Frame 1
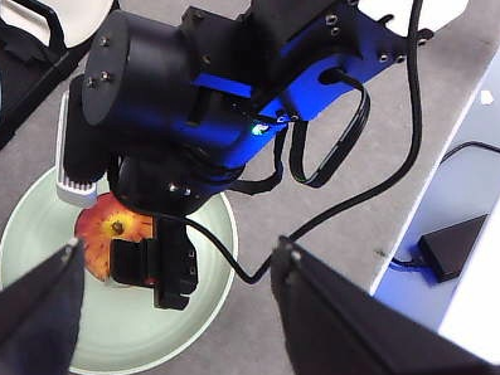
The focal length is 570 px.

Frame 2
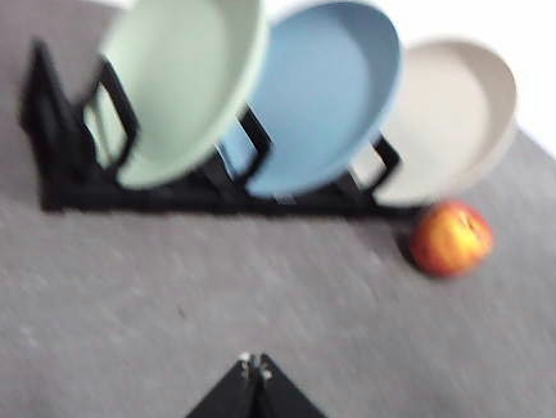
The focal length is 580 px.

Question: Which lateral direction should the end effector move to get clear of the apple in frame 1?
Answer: Right.

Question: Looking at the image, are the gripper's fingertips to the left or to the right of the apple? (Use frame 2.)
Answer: Left.

